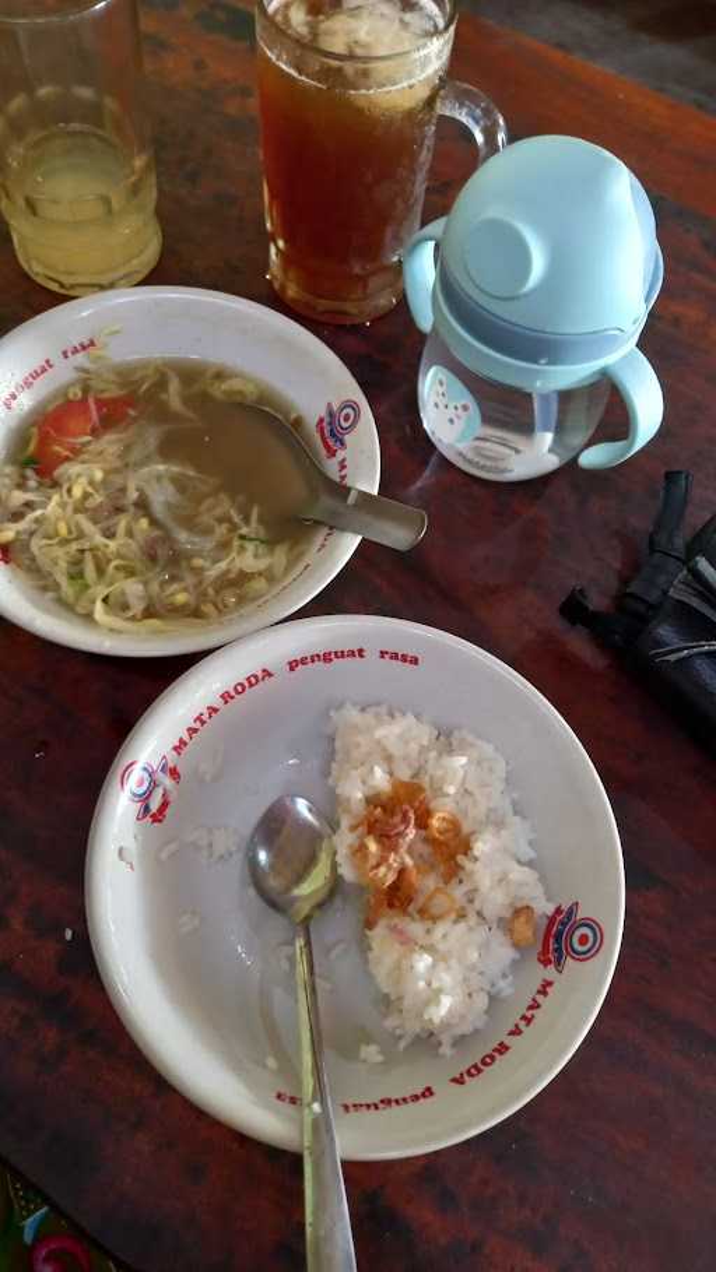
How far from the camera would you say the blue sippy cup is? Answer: Looks like 50.8 centimetres.
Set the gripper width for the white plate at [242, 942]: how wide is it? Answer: 20.0 centimetres
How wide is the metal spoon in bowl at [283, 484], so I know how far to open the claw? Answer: 4.9 centimetres wide.
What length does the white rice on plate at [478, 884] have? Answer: around 12.1 centimetres
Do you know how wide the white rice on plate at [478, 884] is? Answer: The white rice on plate at [478, 884]: about 7.1 centimetres.
